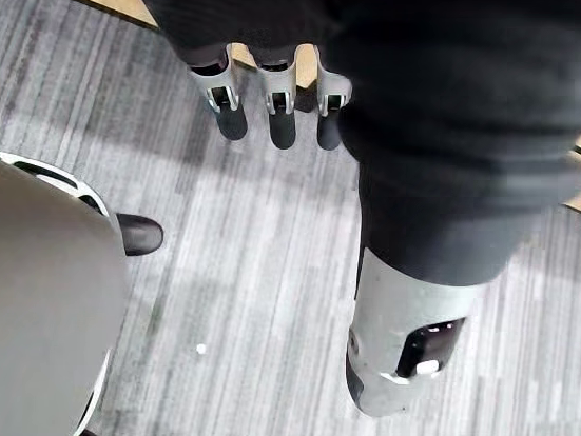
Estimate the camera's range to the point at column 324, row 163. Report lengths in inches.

About 26.2 inches.

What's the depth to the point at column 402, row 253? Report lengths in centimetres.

About 7.3 centimetres.

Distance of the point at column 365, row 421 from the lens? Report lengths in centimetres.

About 67.2 centimetres.

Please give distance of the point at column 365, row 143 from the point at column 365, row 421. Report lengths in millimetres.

About 772 millimetres.

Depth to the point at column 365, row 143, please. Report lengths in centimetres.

About 6.6 centimetres.

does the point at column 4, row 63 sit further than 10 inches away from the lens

Yes.

